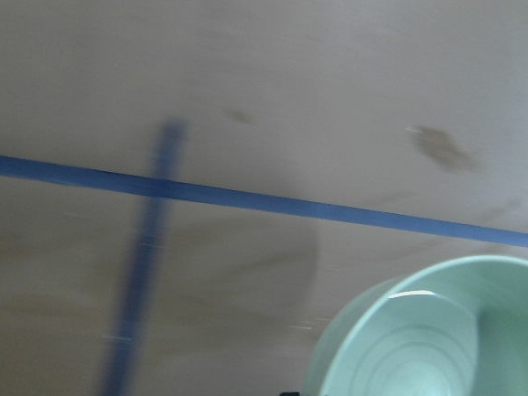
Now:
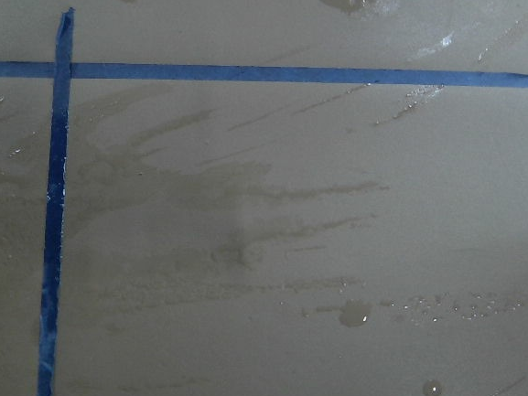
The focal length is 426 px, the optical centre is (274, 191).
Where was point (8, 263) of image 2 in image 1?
out of view
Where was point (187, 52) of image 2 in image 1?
[291, 184]
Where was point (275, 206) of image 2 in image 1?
hidden
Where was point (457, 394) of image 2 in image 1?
out of view
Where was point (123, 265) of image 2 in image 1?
out of view
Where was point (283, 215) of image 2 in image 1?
hidden
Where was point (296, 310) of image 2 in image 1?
out of view
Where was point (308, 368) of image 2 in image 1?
out of view
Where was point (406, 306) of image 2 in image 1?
out of view
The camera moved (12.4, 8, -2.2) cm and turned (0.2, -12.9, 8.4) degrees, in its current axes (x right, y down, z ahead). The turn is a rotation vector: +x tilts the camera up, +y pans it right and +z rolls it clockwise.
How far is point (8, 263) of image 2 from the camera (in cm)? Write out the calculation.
In image 1: out of view, so can't triangulate
Estimated depth: about 25.2 cm
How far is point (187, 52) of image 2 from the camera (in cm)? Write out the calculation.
In image 1: (291, 184)
Lens distortion: small
Corrected for the turn = (291, 184) rotated by (-0.2, 12.9, -8.4) degrees = (388, 176)
Shift in x = 388 - 187 = 201 px
Pixels from centre = 388 - 274 = 114 px
Depth = (focal length * move right - pixels from centre * move ahead) / shift = (426 * 12.4 - 114 * (-2.2)) / 201 = (5282.4 - (-250.8)) / 201 = 5533.2 / 201 = 27.5 cm
